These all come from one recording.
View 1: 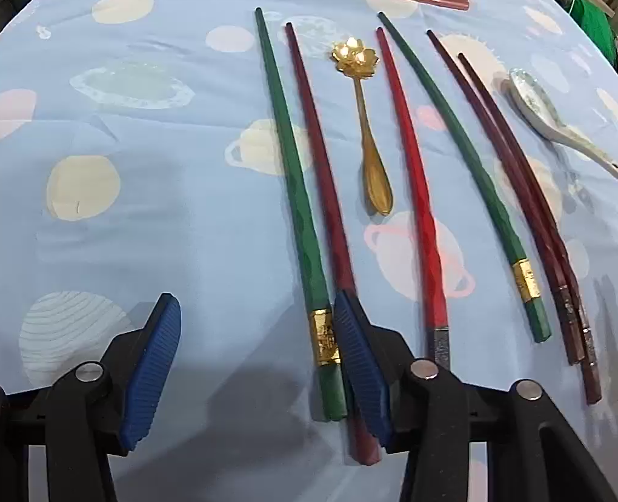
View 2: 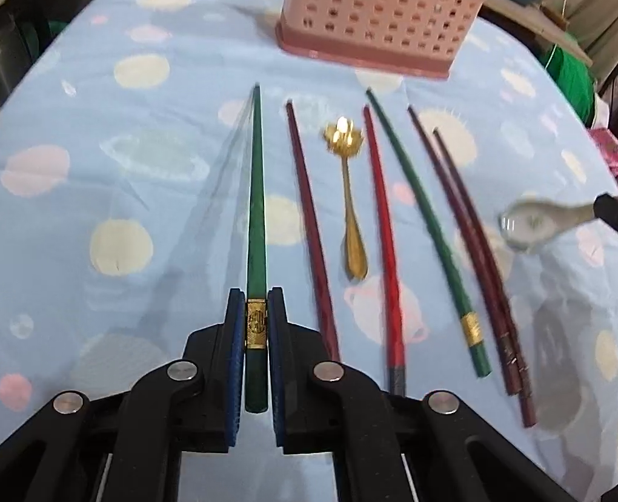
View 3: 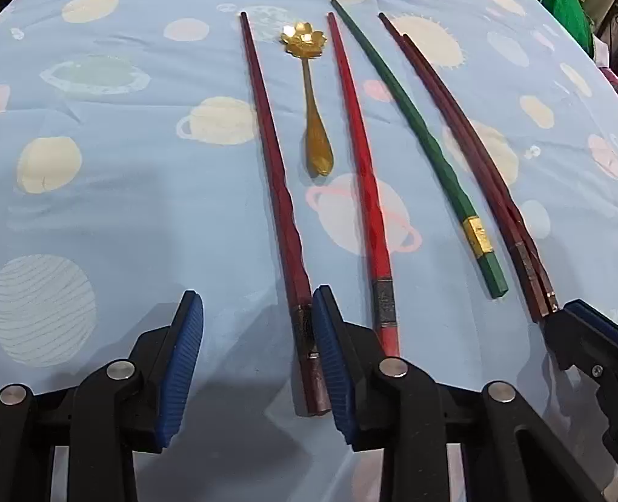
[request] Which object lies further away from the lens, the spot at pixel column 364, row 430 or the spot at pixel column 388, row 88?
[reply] the spot at pixel column 388, row 88
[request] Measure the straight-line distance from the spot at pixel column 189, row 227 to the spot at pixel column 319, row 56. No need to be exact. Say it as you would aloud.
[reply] fourteen centimetres
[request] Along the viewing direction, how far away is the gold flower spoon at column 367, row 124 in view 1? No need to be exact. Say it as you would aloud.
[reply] eighteen centimetres
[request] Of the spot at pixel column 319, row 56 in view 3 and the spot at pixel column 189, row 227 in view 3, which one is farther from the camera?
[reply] the spot at pixel column 319, row 56 in view 3
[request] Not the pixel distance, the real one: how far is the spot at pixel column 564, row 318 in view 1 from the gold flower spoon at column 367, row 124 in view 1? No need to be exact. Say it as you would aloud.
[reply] fourteen centimetres
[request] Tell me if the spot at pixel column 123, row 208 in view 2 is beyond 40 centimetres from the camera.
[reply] nope
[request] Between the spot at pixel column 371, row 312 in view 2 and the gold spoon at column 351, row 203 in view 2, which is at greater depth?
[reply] the gold spoon at column 351, row 203 in view 2
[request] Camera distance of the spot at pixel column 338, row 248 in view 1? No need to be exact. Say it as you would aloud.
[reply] fifteen centimetres
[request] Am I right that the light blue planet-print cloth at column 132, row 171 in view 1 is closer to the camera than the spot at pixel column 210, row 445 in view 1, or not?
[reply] nope
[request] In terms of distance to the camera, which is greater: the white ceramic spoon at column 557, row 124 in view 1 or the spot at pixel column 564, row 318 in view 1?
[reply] the white ceramic spoon at column 557, row 124 in view 1
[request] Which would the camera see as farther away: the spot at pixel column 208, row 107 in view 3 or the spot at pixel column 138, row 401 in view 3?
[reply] the spot at pixel column 208, row 107 in view 3
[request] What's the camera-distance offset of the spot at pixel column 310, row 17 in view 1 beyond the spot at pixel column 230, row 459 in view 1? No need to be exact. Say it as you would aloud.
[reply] eleven centimetres
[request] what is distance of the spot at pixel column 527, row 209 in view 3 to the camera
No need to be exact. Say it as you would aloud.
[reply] nineteen centimetres
